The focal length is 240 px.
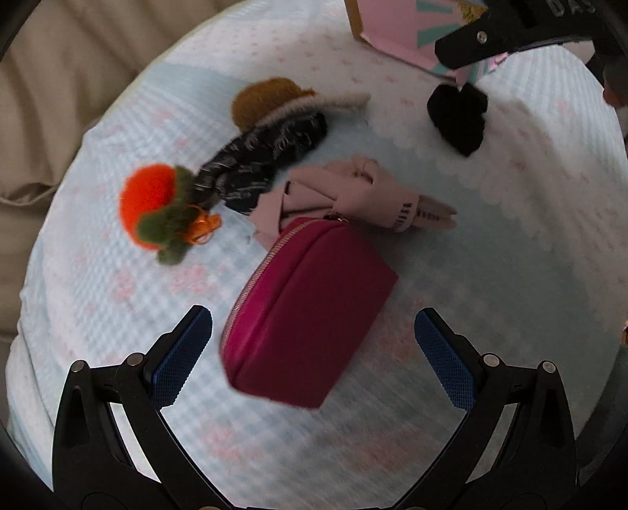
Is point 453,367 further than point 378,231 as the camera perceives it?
No

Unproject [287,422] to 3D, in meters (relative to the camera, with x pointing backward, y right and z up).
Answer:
(-0.157, -0.021, -0.149)

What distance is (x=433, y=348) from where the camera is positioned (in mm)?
88

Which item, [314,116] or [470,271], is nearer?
[470,271]

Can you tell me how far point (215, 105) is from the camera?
307 millimetres

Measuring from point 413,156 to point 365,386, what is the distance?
19.0 centimetres

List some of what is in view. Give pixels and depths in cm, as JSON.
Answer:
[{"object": "black patterned scarf", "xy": [262, 160], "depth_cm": 20.8}, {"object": "orange-and-green pompom", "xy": [152, 203], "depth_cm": 18.0}, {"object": "pale pink cloth", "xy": [353, 192], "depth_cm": 14.1}, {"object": "magenta zip pouch", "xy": [311, 310], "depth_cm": 11.3}]

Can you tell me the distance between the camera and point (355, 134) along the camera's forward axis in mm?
209

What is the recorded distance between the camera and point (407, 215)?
0.140m

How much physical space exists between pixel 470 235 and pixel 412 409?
13.8cm

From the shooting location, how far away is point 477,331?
13.6cm

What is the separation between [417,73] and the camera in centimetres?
21.1

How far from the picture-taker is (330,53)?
0.246 metres

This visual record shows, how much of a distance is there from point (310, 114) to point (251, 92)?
6.2 cm

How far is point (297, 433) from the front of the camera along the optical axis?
15.2 centimetres

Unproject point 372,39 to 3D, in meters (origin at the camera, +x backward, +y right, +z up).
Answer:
(-0.212, 0.071, 0.245)

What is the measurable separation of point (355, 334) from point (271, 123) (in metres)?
0.190

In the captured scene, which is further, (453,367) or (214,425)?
(214,425)
